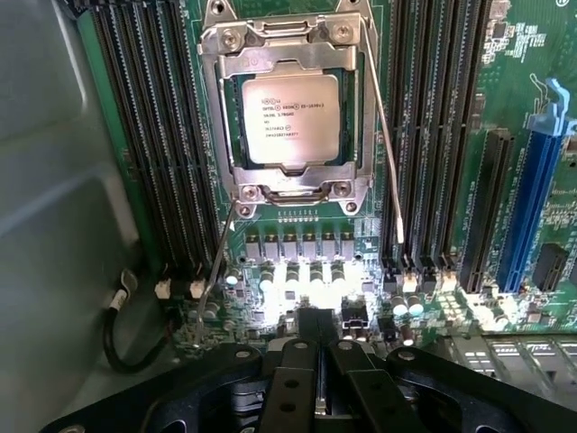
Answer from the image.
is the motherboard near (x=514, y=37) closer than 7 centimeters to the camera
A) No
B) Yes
A
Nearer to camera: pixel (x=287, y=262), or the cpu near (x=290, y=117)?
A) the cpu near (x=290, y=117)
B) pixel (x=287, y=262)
A
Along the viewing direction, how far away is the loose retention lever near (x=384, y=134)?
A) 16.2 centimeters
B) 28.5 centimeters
A
